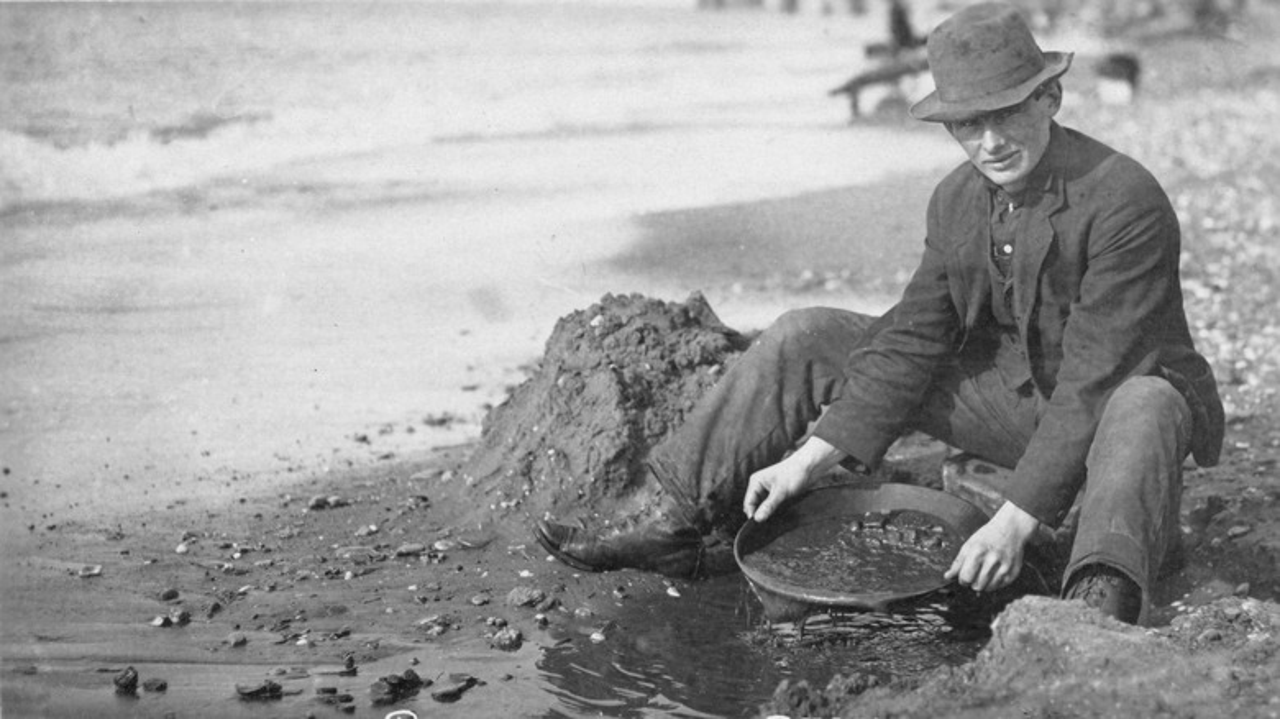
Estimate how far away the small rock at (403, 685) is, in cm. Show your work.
Edges: (371, 700), (429, 681)
Physical size ≈ 14.9 cm
Size in pixels = √((429 − 371)² + (700 − 681)²) = 61 px
Focal length ≈ 1370 px
Depth = focal length × physical size / size in pixels = 1370 × 14.9 / 61 = 334.6 cm
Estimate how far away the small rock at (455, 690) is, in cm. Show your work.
Edges: (437, 701), (471, 675)
Physical size ≈ 10.4 cm
Size in pixels = √((471 − 437)² + (701 − 675)²) = 43 px
Depth = focal length × physical size / size in pixels = 1370 × 10.4 / 43 = 331.3 cm
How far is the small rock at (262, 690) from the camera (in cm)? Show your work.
Edges: (235, 694), (283, 688)
Physical size ≈ 11.6 cm
Size in pixels = √((283 − 235)² + (694 − 688)²) = 48 px
Depth = focal length × physical size / size in pixels = 1370 × 11.6 / 48 = 331.1 cm
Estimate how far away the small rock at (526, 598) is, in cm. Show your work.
Edges: (506, 595), (546, 597)
Physical size ≈ 11.1 cm
Size in pixels = √((546 − 506)² + (597 − 595)²) = 40 px
Depth = focal length × physical size / size in pixels = 1370 × 11.1 / 40 = 380.2 cm
